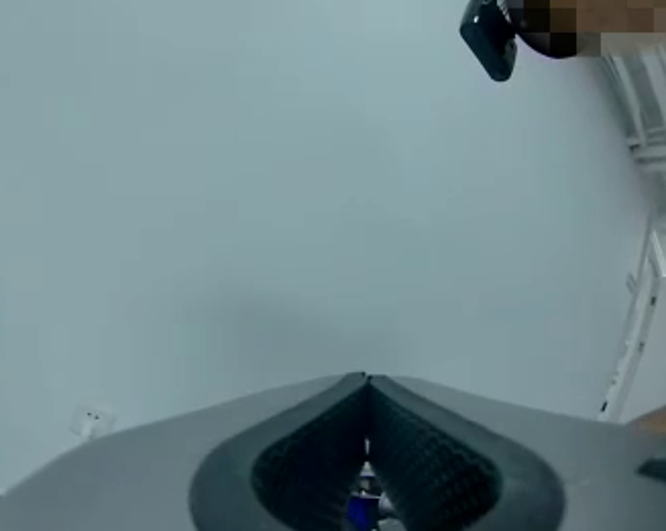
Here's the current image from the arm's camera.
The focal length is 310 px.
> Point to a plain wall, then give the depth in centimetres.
<161, 72>, 50.8 centimetres
